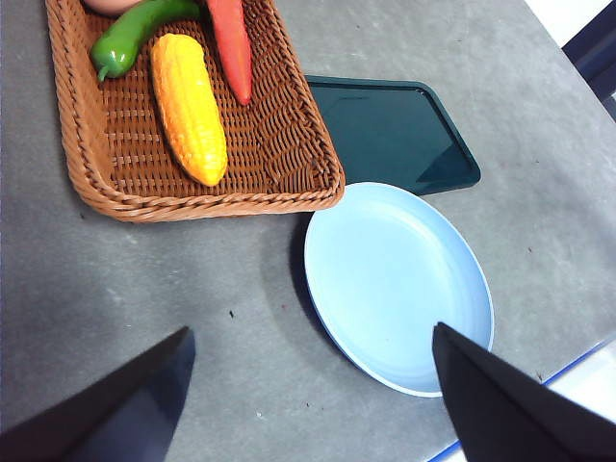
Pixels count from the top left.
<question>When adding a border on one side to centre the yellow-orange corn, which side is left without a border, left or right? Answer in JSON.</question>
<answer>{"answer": "right"}</answer>
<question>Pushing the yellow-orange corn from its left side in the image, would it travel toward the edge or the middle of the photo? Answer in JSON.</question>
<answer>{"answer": "the middle"}</answer>
